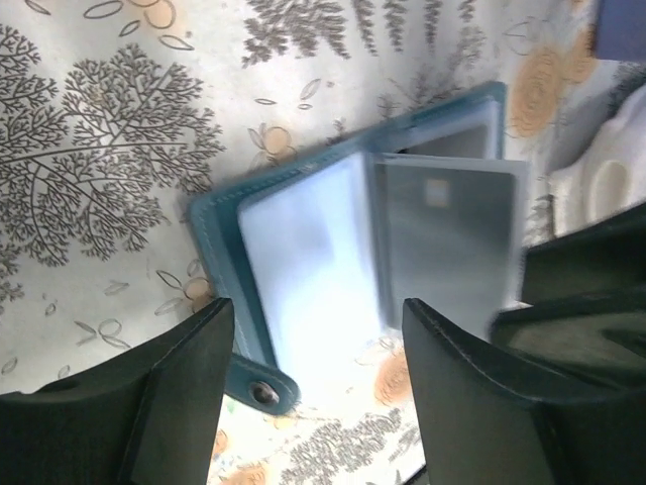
The distance between the camera and point [303, 466] comes out to 9.3 in.
The depth of point [33, 385] is 5.5 in.
Of point [630, 160] and point [455, 20], the camera is closer to point [455, 20].
Checking point [302, 420] against point [142, 202], the one with less depth is point [142, 202].
